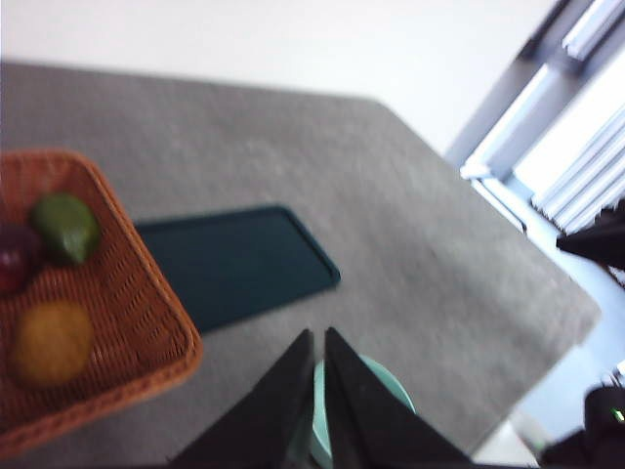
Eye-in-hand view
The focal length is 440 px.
* **depth to the surface at (x=496, y=27):** 133.0 cm.
* **camera depth of the surface at (x=354, y=196):** 80.0 cm.
* **camera-to-surface at (x=467, y=312) distance:** 70.2 cm.
* **closer to camera (the surface at (x=143, y=21) vs the surface at (x=116, y=277)):** The surface at (x=116, y=277).
* **the surface at (x=14, y=389) distance from lens:** 34.6 cm.
* **measured depth of the surface at (x=437, y=317):** 65.8 cm.
* **real distance the surface at (x=116, y=277) to the surface at (x=14, y=389):** 12.3 cm.
